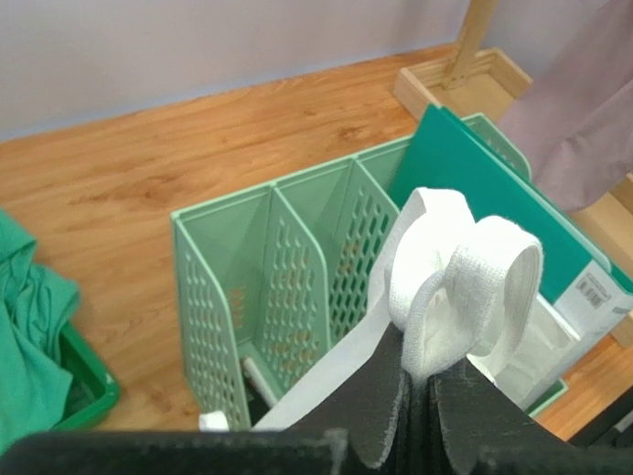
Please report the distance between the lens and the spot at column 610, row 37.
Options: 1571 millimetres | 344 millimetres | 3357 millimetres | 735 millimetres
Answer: 735 millimetres
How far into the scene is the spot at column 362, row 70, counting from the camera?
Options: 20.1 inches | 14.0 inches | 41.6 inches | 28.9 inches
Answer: 41.6 inches
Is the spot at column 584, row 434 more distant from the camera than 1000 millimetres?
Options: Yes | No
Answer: No
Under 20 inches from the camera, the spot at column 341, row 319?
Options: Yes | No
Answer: No
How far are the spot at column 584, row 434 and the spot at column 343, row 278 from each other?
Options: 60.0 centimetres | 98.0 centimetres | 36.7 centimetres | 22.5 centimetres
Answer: 36.7 centimetres
